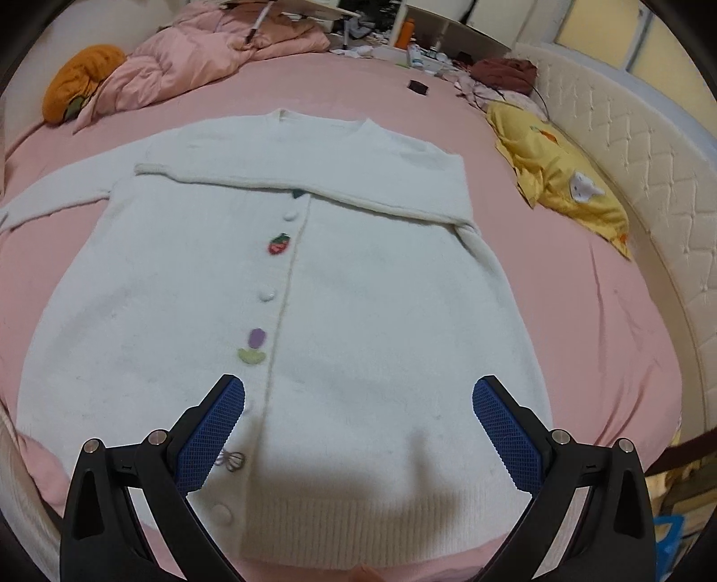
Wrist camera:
| the spot at pixel x=205, y=228 depth from viewpoint | 24 centimetres |
| farther object (the spot at pixel x=351, y=302 | the spot at pixel x=326, y=383) | The spot at pixel x=351, y=302 |
| the spot at pixel x=171, y=380 z distance from camera | 16 centimetres |
| the spot at pixel x=499, y=177 minus the spot at pixel x=241, y=338 depth | 28 centimetres |
| the spot at pixel x=187, y=230 distance from lens | 23 centimetres |
| the spot at pixel x=326, y=383 to the spot at pixel x=241, y=338 dist | 7 centimetres |
